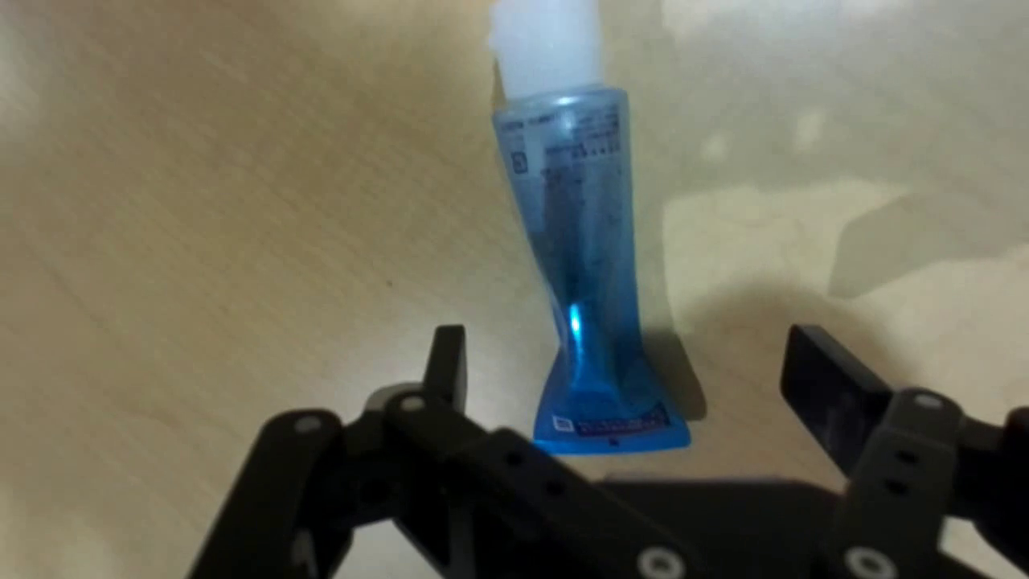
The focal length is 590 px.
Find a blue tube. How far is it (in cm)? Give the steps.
Pixel: (605, 412)
Edges: (550, 94), (614, 452)
Size in pixels = √((614 - 550)² + (452 - 94)²) = 364 px
Physical size ≈ 11.6 cm
Depth = focal length · physical size / size in pixels = 590 · 11.6 / 364 = 18.8 cm
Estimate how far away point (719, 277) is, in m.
0.198
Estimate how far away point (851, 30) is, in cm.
17.3
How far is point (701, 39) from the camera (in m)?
0.183
